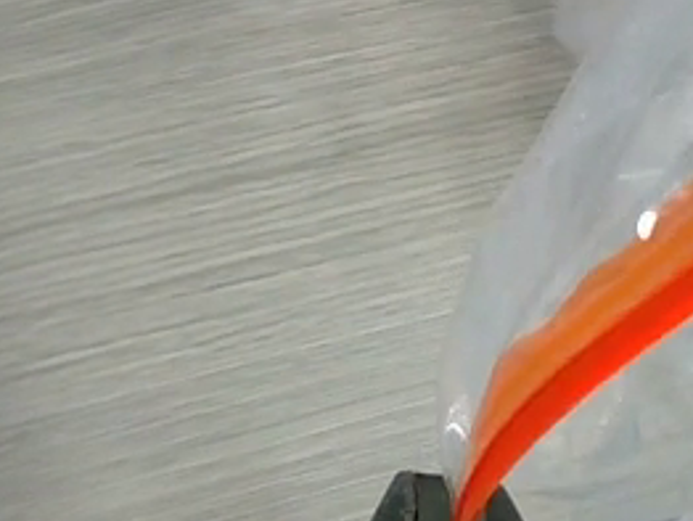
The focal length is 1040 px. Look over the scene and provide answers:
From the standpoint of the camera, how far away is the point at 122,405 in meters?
0.334

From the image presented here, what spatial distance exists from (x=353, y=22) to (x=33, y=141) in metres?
0.095

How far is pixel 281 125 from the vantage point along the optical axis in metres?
0.309

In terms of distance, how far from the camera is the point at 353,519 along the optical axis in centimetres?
35.7

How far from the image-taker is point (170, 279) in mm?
321

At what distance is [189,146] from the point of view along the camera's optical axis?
30.9 centimetres

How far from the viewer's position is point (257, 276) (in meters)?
0.324

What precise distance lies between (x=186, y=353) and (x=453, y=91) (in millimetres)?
114

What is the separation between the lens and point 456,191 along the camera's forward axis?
0.321 m

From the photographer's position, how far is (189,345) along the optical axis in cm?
32.9

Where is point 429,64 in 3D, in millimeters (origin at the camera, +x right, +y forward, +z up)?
(25, 307, 56)

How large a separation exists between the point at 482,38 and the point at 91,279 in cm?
13.5

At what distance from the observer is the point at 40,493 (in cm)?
34.1

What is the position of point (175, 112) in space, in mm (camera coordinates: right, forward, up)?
(-47, 305, 41)

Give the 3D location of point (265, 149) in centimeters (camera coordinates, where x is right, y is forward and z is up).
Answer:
(-2.2, 31.1, 3.2)

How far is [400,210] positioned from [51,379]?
11.9cm
